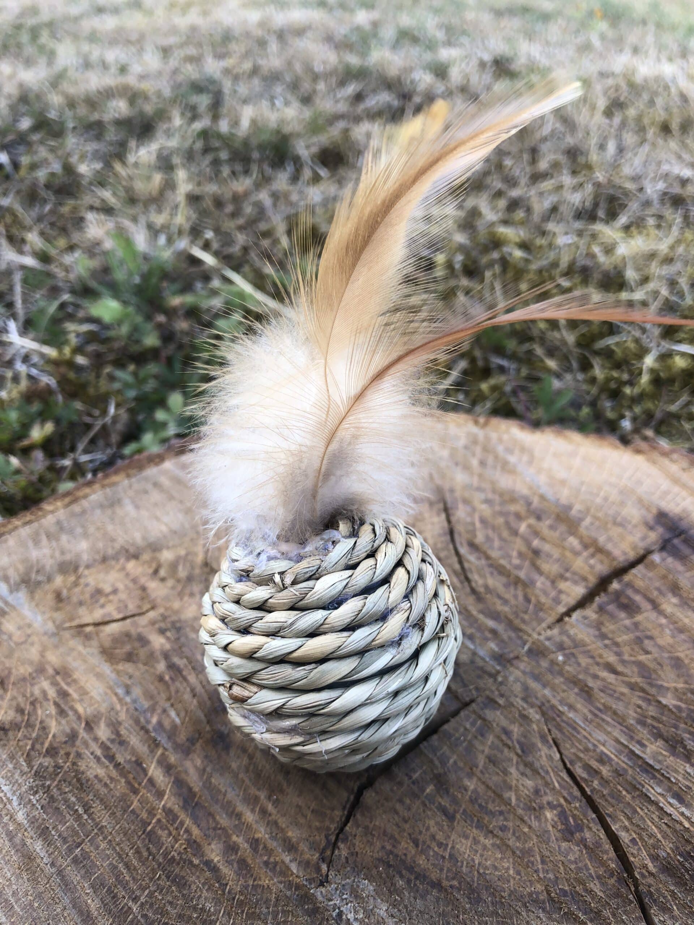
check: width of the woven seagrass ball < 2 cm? no
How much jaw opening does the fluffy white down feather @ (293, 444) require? around 4.8 cm
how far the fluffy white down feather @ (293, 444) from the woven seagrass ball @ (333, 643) around 4.2 cm
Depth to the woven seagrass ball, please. around 14.5 cm
